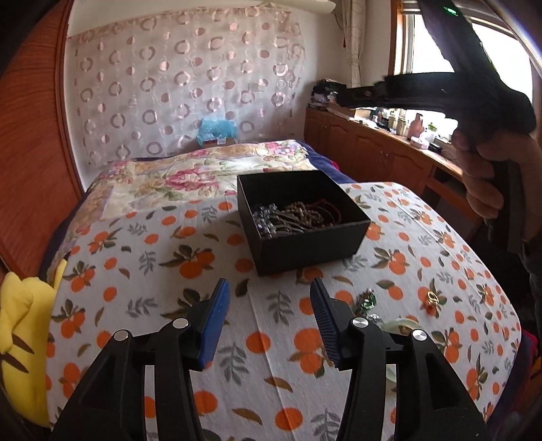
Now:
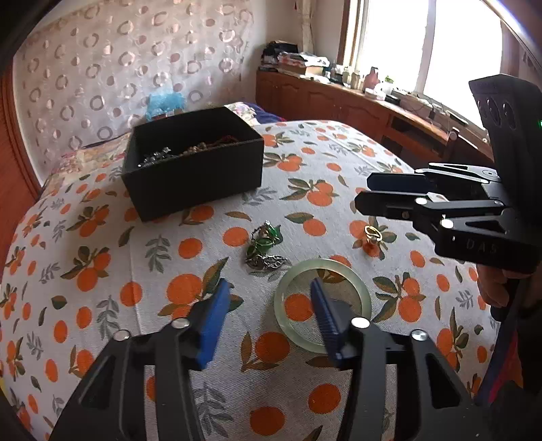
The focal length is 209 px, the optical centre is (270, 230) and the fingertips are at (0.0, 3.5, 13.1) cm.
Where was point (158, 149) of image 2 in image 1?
[263, 203]
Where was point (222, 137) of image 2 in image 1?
[318, 200]
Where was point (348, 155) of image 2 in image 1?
[412, 223]
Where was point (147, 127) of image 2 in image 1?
[250, 178]
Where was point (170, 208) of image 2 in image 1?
[287, 268]
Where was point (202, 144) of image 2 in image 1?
[299, 203]
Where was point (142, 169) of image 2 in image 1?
[275, 237]
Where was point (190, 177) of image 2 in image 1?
[314, 247]
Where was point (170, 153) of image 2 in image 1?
[277, 210]
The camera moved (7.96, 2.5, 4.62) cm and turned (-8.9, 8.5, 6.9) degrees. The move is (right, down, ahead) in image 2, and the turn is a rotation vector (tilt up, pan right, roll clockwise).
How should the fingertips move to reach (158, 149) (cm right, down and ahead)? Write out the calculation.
Match in image 1: (263, 203)
Lens distortion: too large to triangulate
Depth by eye ≈ 22.6 cm
Right of the camera ≈ -14.4 cm
Down from the camera ≈ -10.4 cm
Offset = (right, down, depth) - fingertips = (-14.4, -10.4, 22.6) - (0.0, 3.5, 13.1) = (-14.4, -13.9, 9.5) cm
If I closed now, would that point be between the fingertips? no
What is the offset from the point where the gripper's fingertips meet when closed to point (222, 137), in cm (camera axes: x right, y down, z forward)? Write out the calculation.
Match in image 1: (318, 200)
Lens distortion: too large to triangulate
Depth by eye ≈ 25.1 cm
Right of the camera ≈ -6.3 cm
Down from the camera ≈ -12.3 cm
Offset = (right, down, depth) - fingertips = (-6.3, -12.3, 25.1) - (0.0, 3.5, 13.1) = (-6.3, -15.8, 12.0) cm
If I closed now, would that point be between the fingertips? no
